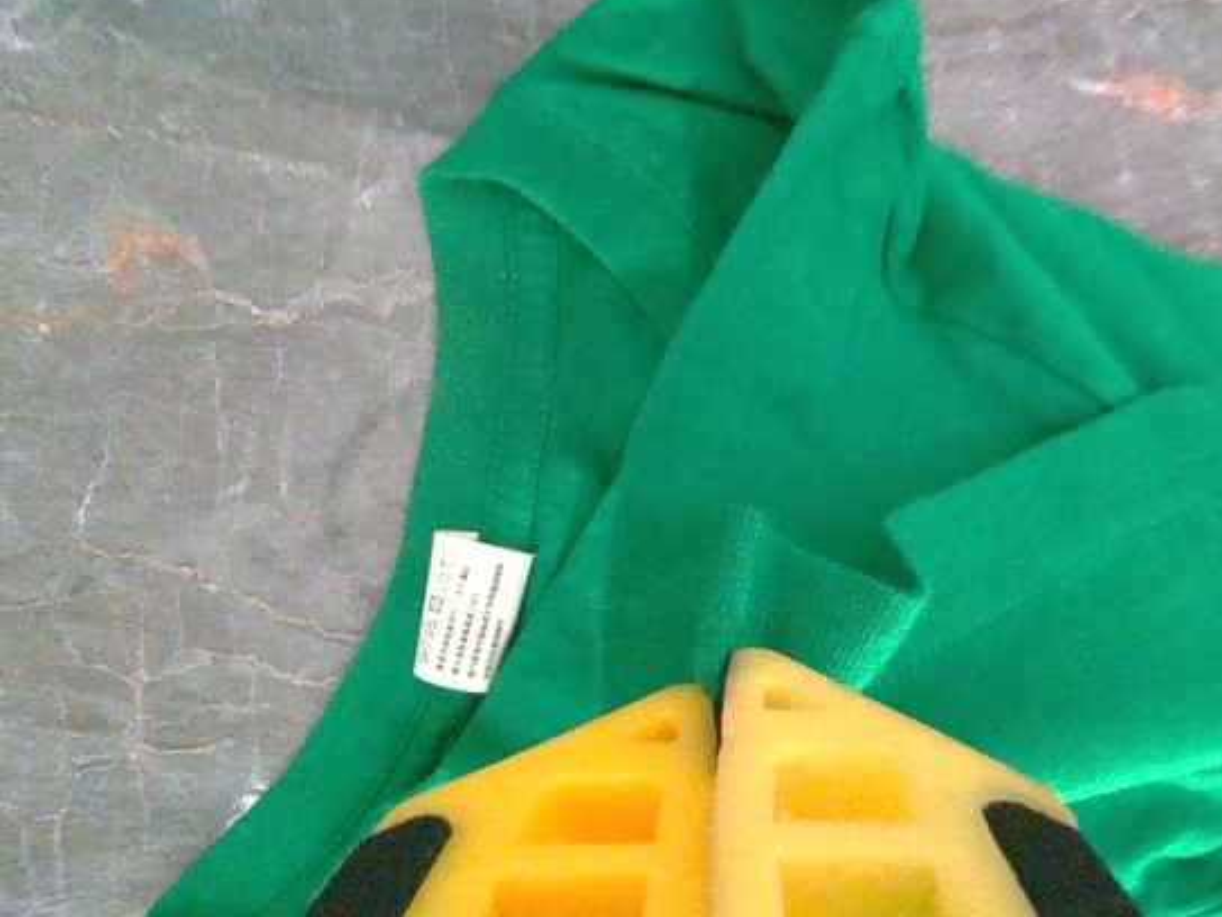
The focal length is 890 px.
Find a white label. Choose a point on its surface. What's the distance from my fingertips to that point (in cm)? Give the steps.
Where the fingertips would meet: pixel (719, 706), depth ≈ 9.4 cm
White label: pixel (477, 578), depth ≈ 18.3 cm
Ahead = object depth - fingertip depth = 18.3 - 9.4 = 8.9 cm
Right of the fingertips ≈ -4.9 cm
Down from the fingertips ≈ 0.7 cm
Distance = √(ahead² + right² + down²) = √(8.9² + (-4.9)² + 0.7²) = 10.2 cm
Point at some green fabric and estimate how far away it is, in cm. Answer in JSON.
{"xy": [800, 387], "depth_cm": 17.9}
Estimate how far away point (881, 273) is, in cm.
19.3
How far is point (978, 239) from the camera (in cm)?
19.5
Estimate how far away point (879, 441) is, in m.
0.185
